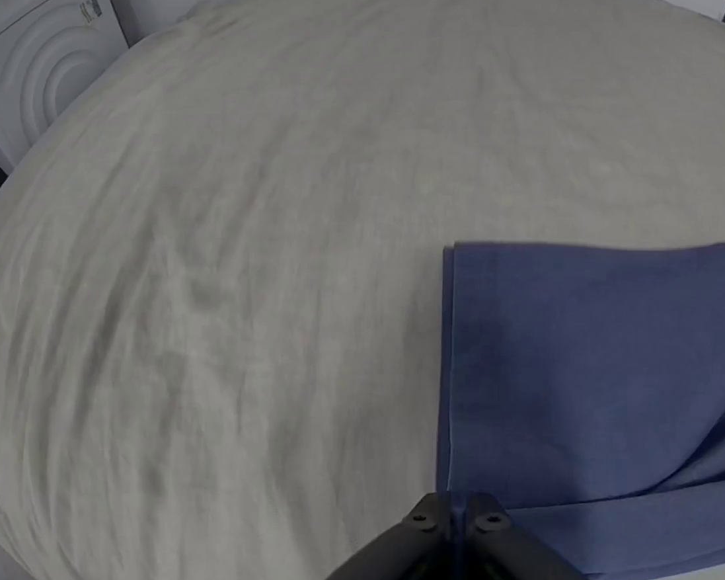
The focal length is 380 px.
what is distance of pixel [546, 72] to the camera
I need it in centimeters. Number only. 29.1
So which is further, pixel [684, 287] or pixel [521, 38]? pixel [521, 38]
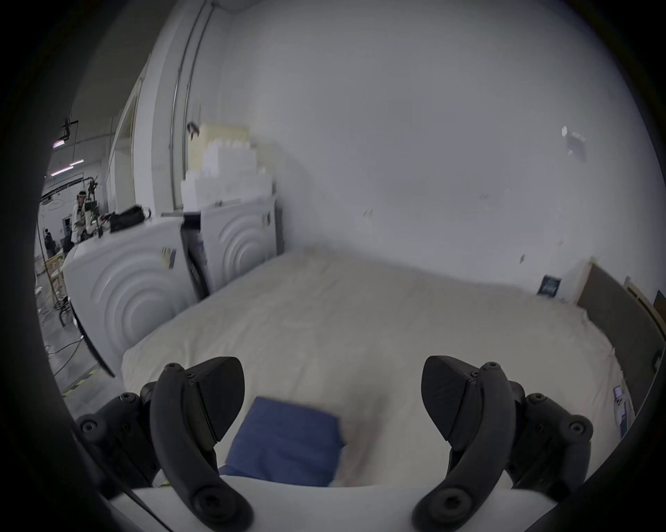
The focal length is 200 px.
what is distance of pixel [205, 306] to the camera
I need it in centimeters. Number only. 67.1
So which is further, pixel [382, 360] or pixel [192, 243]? pixel [192, 243]
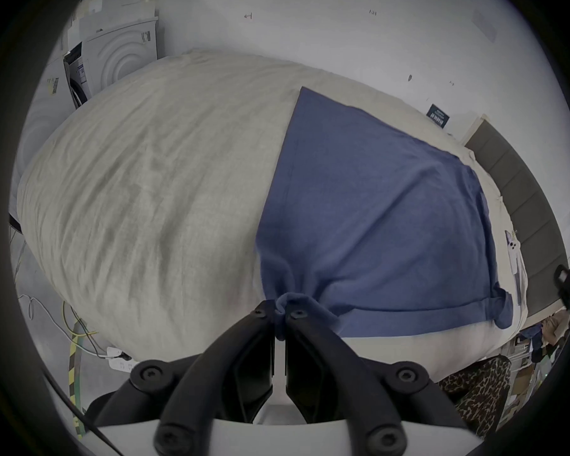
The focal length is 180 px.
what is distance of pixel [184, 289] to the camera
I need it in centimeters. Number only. 12.9
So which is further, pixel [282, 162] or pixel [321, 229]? pixel [282, 162]
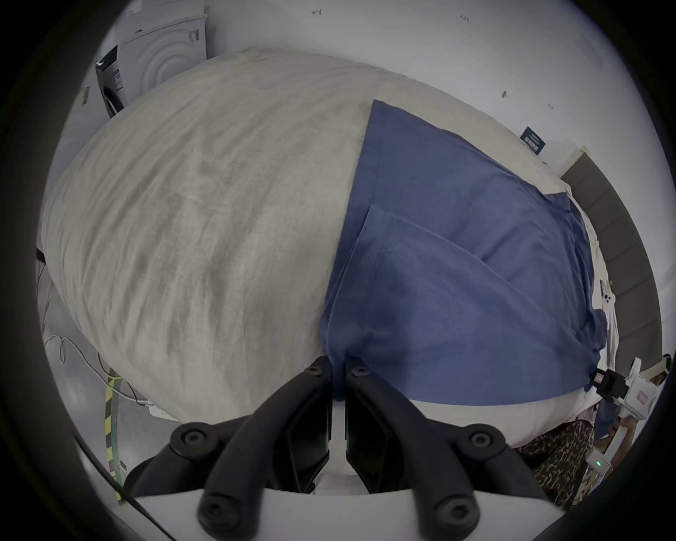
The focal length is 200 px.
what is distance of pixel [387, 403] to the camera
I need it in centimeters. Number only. 6.4
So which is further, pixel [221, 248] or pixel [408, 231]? pixel [408, 231]
